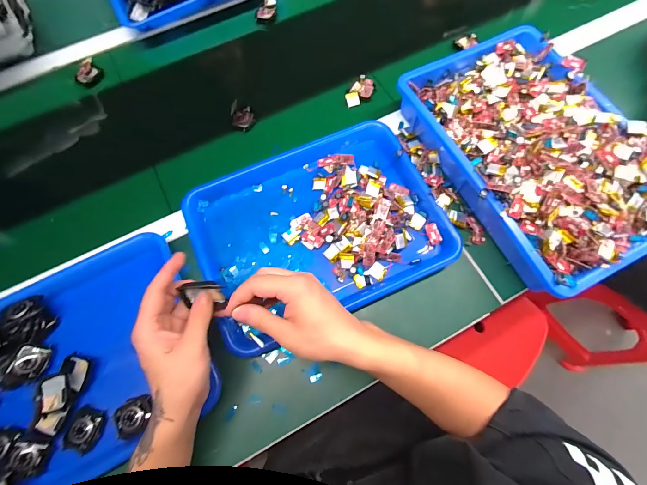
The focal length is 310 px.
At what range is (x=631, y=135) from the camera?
1.343 feet

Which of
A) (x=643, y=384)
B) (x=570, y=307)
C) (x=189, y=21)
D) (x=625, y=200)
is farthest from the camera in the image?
(x=643, y=384)

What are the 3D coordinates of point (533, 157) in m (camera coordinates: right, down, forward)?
(0.262, -0.107, 0.386)

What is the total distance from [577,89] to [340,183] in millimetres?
367

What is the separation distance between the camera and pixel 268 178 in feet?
1.538

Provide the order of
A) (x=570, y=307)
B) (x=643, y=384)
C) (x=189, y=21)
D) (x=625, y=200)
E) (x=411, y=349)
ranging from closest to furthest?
(x=411, y=349), (x=625, y=200), (x=189, y=21), (x=570, y=307), (x=643, y=384)

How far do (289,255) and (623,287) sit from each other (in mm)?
765

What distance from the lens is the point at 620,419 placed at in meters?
1.269

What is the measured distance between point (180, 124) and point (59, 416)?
1.014m

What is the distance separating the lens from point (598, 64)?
575mm

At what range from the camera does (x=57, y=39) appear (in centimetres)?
78.3

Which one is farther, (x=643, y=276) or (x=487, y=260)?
(x=643, y=276)

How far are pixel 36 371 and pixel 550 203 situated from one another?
0.660m

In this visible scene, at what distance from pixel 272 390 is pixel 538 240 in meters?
0.376

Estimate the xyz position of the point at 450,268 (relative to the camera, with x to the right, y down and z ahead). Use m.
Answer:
(0.180, 0.037, 0.434)

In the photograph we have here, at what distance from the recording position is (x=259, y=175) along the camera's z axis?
0.466 metres

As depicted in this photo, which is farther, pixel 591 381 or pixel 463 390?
pixel 591 381

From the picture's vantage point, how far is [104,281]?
16.93 inches

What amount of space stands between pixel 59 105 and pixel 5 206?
536 mm

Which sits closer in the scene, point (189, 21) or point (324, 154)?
point (324, 154)

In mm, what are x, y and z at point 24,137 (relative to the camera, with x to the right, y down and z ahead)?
(-620, -217, 640)

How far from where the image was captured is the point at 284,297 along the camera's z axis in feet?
0.928

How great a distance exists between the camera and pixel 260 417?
37.1 cm
